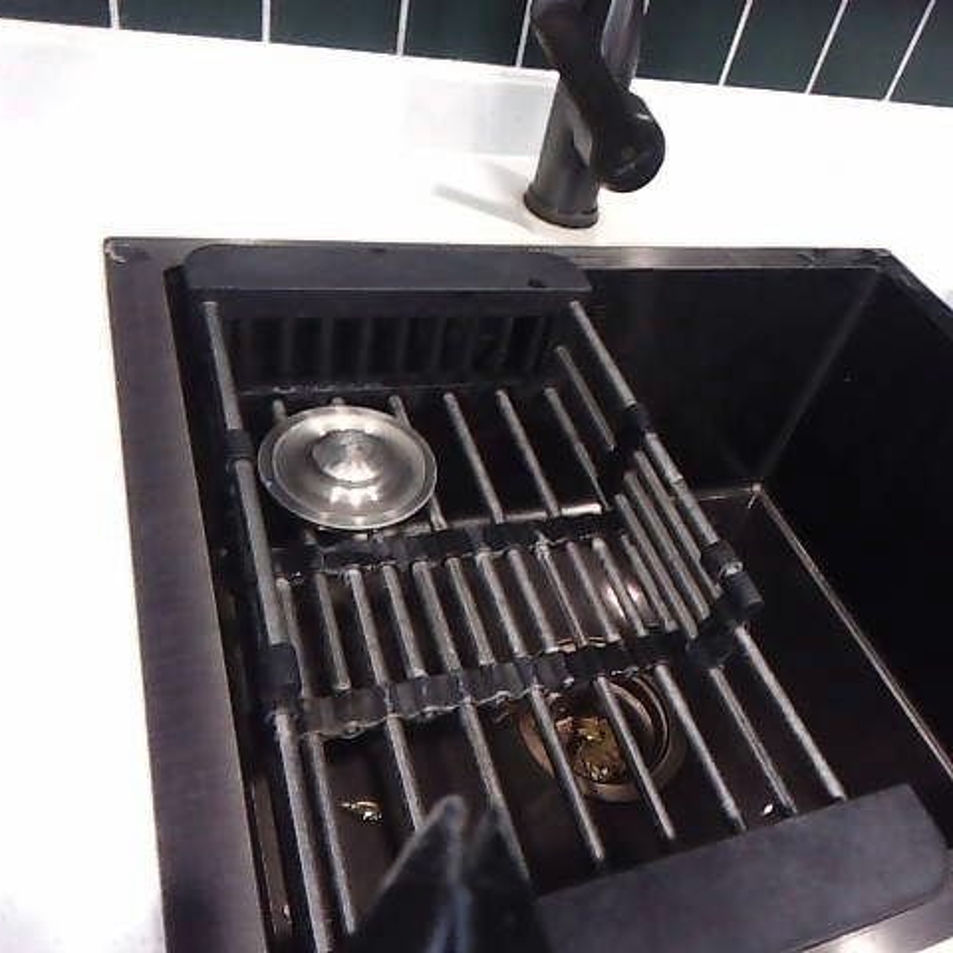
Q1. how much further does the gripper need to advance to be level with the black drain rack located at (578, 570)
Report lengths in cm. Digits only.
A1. 30.8

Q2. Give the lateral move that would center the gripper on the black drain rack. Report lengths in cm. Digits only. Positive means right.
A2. +1.6

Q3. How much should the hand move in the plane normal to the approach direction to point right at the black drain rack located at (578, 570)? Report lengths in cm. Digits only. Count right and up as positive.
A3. [+1.6, -18.0]

